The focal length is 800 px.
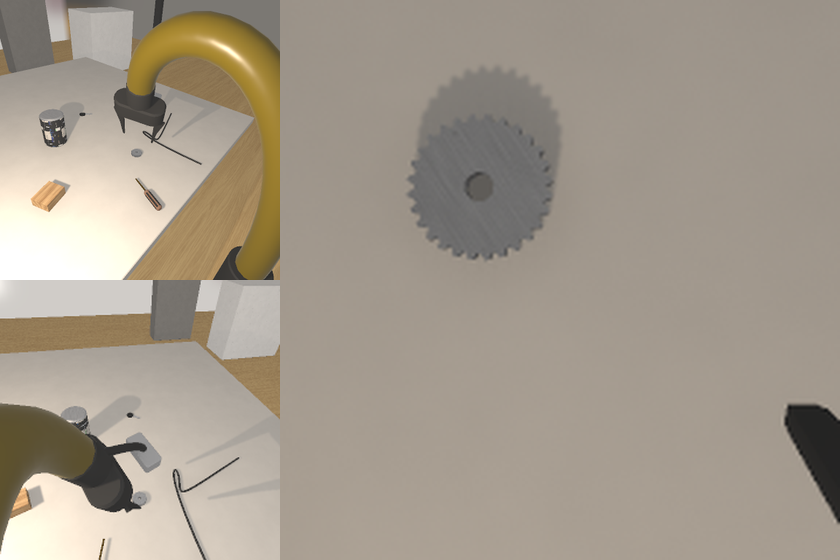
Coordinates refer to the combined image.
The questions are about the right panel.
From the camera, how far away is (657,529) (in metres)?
0.211

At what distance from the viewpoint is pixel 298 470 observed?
0.691 feet

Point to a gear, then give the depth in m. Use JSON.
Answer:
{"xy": [456, 173], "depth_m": 0.199}

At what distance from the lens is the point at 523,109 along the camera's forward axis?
0.206 meters

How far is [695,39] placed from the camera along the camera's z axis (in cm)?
20.5

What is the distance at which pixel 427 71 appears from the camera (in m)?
0.206

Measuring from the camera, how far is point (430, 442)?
0.689 feet

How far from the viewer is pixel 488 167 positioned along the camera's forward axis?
19.9 centimetres
